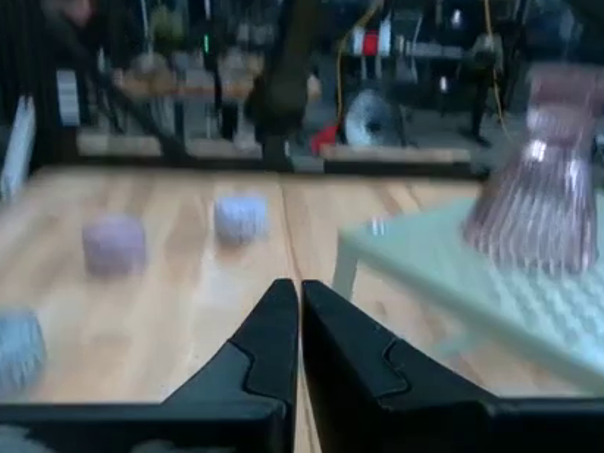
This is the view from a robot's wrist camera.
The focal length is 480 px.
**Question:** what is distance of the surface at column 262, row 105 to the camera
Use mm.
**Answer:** 736 mm, roughly.

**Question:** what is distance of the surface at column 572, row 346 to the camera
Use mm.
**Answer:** 189 mm, roughly.

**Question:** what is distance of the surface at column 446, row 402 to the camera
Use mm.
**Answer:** 59 mm, roughly.

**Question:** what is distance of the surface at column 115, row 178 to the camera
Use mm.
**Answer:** 714 mm, roughly.

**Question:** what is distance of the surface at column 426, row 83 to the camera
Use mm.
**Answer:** 4680 mm, roughly.

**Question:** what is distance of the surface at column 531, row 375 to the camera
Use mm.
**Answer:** 382 mm, roughly.

